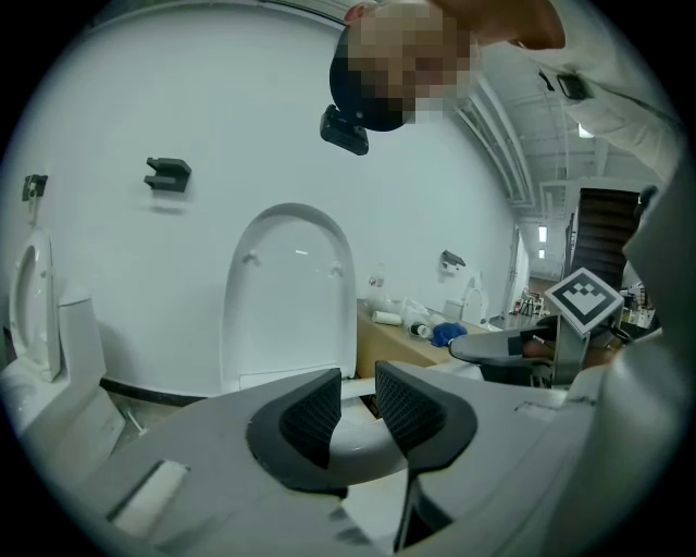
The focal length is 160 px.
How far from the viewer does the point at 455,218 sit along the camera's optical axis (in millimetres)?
1182

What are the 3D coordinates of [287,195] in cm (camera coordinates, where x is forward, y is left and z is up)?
(60.7, 25.6, 34.3)

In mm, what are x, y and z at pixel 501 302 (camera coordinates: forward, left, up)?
(2378, -2784, -442)

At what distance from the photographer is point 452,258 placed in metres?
1.146

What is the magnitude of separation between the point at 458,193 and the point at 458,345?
154.3 centimetres

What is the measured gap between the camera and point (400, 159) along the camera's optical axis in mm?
839

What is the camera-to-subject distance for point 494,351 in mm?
115

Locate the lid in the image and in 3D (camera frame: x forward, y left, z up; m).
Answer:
(289, 294), at (0.436, 0.166, -0.042)

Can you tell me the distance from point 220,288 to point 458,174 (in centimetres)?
185.5

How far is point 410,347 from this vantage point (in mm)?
379

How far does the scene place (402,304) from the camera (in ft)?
2.175

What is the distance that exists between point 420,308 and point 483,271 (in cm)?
158.3

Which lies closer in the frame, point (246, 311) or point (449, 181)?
point (246, 311)

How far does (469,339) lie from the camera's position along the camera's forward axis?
0.145m

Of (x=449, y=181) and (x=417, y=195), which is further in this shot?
(x=449, y=181)

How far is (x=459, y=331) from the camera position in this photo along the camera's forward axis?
1.489ft

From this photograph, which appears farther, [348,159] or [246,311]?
[348,159]

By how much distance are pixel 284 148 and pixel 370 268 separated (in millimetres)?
687

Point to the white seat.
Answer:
[359,441]
